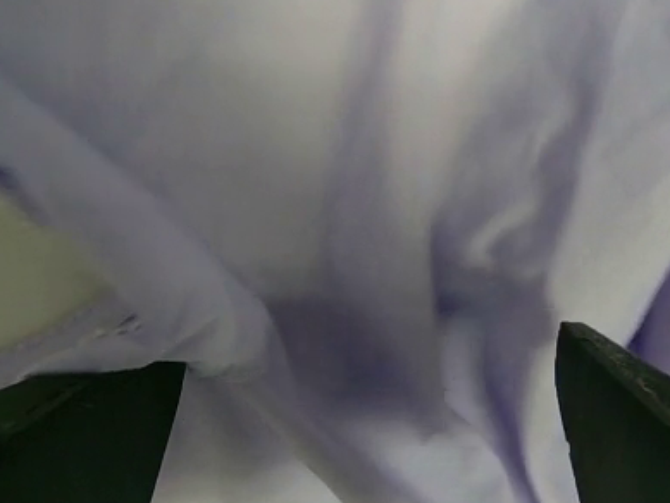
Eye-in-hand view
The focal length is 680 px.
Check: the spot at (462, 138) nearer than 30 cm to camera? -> Yes
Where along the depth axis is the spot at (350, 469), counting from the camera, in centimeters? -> 16.0 cm
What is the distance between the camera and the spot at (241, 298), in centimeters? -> 14.1 cm
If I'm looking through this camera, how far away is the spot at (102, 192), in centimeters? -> 12.8 cm
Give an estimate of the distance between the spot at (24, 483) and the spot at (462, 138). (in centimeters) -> 10.7 cm
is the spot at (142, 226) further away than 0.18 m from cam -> No
